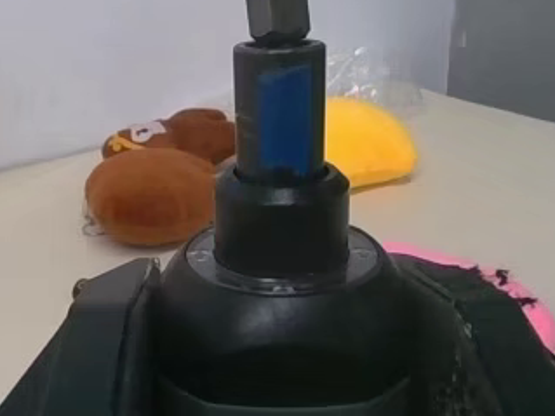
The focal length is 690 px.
Prompt: Is the separation between the spot at x=18, y=110 and the camera under 1000 millimeters? Reply YES or NO.
Response: YES

Prompt: Which sits further from the lens, the spot at x=453, y=49 or the spot at x=446, y=331?
Response: My answer is the spot at x=453, y=49.

Prompt: Can you tell how far the spot at x=411, y=354 is from the camera in millimetres?
Response: 85 millimeters.

Prompt: farther from camera: the spot at x=355, y=84 or the spot at x=101, y=117?
Response: The spot at x=355, y=84, by depth.

